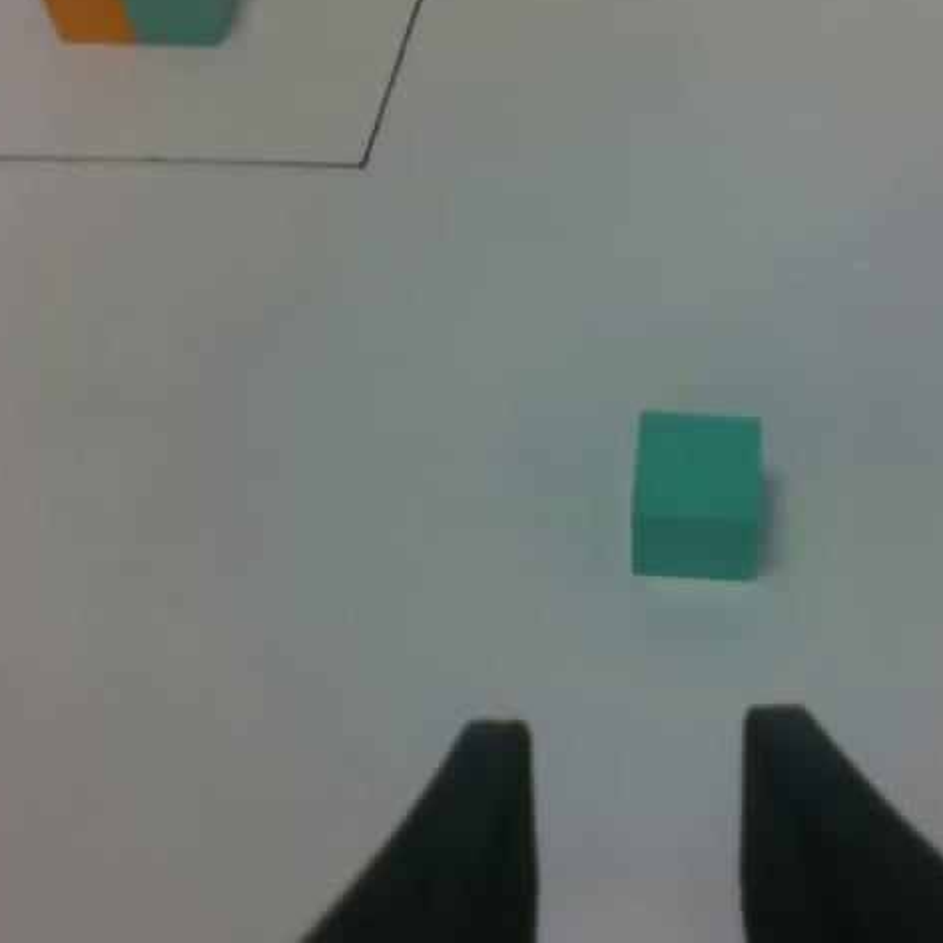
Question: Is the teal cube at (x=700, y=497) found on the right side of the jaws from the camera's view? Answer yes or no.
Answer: yes

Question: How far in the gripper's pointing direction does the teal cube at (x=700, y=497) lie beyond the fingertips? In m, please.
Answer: Around 0.246 metres forward.

